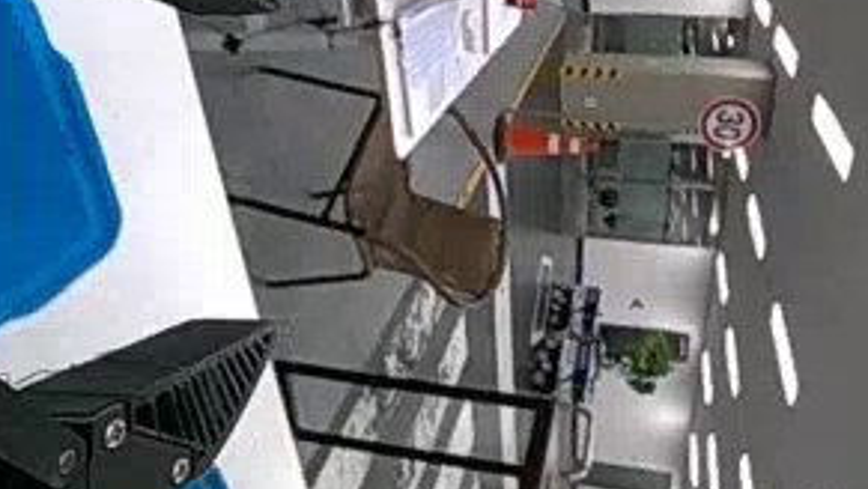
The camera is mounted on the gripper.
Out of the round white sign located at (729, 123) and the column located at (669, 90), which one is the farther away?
The column is the more distant one.

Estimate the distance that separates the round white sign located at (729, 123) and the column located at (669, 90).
Just about 334.1 cm.

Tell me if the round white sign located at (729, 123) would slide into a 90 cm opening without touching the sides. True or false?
True.

